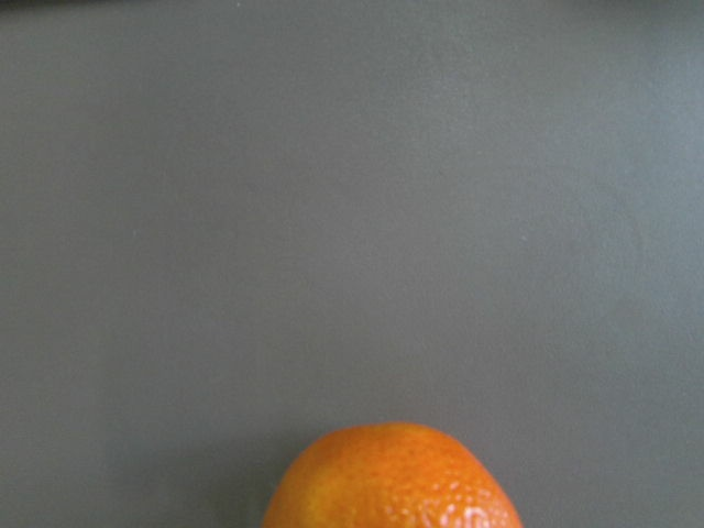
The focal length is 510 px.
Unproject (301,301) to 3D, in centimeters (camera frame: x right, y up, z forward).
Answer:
(-1.8, -1.4, 17.3)

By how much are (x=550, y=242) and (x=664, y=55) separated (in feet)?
0.268

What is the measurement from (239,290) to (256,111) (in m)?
0.064

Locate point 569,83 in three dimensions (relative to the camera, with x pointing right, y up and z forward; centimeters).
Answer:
(7.7, 6.4, 18.2)

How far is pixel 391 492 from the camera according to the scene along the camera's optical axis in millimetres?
120

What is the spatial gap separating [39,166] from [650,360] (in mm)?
222

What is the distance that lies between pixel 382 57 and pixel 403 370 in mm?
111

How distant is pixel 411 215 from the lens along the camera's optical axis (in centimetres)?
17.6

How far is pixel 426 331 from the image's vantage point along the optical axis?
17.2 centimetres

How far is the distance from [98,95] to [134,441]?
0.122 meters

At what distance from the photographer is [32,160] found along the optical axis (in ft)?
0.593

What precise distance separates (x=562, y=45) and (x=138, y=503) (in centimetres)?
21.5

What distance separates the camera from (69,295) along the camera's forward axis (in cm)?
17.5

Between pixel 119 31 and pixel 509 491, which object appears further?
pixel 119 31

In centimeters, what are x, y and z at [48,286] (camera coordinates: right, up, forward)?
(-10.5, -0.8, 17.5)

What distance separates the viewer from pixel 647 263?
173mm

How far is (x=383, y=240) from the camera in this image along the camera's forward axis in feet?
0.576

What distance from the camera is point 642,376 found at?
0.554ft

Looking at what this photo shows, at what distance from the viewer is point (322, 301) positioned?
17.3 cm
